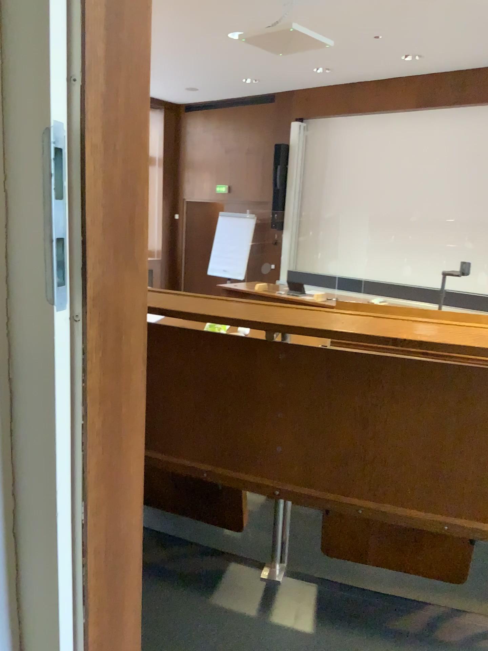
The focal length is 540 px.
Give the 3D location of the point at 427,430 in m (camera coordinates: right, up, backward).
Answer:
(0.45, -0.27, -1.32)

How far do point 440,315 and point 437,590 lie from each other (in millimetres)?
857

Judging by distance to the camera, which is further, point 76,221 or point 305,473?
point 305,473

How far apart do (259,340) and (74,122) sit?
0.96 metres

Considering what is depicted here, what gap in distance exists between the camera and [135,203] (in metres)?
0.55

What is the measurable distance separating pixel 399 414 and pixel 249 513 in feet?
3.84

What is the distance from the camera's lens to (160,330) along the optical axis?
149cm

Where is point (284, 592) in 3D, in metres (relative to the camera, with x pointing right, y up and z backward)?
(0.11, -0.75, -1.48)

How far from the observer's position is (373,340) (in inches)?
46.5

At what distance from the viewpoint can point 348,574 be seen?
6.02 ft

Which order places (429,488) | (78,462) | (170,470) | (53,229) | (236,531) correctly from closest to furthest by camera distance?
(53,229), (78,462), (429,488), (170,470), (236,531)

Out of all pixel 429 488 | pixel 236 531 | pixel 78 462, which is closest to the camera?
pixel 78 462

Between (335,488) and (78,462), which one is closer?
(78,462)

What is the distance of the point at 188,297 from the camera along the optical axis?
1.37 meters

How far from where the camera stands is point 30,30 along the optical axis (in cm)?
46

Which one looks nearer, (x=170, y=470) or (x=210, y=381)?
(x=210, y=381)

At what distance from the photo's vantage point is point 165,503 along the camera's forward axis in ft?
5.82

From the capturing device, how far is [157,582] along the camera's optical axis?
146 centimetres

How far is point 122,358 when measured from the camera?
0.57 m

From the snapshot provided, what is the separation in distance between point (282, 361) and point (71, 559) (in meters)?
0.91

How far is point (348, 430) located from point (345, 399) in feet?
0.27

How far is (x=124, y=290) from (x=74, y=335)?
83 millimetres

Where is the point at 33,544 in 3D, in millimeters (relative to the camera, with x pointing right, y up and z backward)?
(-206, -221, -533)
